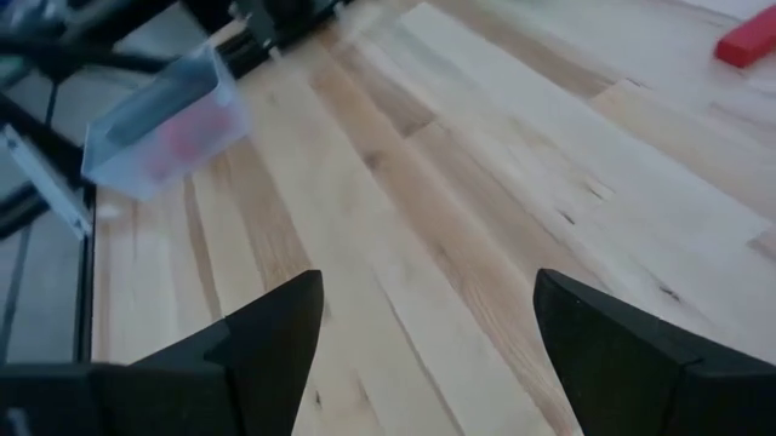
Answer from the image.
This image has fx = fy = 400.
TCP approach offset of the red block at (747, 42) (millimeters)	211
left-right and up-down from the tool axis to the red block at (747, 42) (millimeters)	242 to the right, 77 up
